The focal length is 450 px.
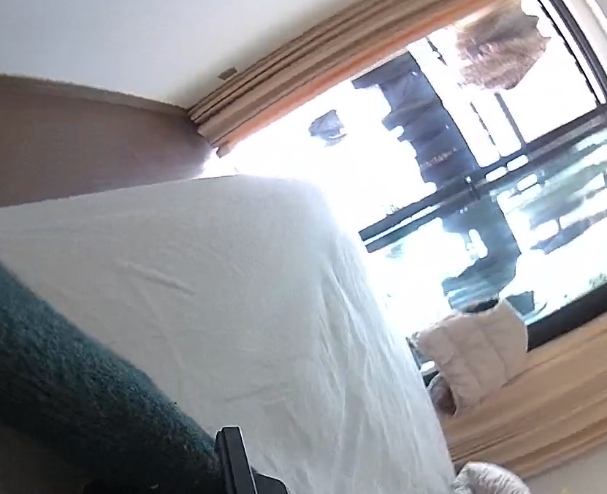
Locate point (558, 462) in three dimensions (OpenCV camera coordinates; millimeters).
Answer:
(1738, 1223, 2344)

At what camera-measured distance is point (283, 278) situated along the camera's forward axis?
382mm

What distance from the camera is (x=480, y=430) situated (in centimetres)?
233.0

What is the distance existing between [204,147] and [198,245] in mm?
2046

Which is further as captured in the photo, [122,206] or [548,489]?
[548,489]

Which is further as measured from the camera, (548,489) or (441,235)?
(441,235)

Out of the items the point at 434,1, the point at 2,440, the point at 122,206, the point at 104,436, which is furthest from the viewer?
the point at 434,1

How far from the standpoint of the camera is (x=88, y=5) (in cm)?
109.8

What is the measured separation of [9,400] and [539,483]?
3.05m

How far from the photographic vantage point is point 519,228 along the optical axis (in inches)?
113.36

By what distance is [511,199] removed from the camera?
9.362 feet

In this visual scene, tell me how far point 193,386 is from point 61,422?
0.467 ft

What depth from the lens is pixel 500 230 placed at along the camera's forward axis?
290.4 centimetres

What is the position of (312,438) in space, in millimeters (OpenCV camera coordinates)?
(11, 130, 294)

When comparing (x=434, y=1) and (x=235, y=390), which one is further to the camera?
(x=434, y=1)

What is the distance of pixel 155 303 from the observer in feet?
0.71

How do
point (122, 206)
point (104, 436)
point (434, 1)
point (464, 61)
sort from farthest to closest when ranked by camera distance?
point (464, 61) > point (434, 1) > point (122, 206) > point (104, 436)

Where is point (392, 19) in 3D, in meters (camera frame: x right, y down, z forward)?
(0.482, -1.090, 1.960)

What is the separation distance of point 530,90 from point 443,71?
0.65 meters

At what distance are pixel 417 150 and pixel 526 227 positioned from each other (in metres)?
0.91

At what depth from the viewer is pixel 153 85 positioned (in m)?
1.84

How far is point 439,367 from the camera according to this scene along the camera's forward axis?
2175 mm

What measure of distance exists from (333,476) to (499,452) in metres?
2.57
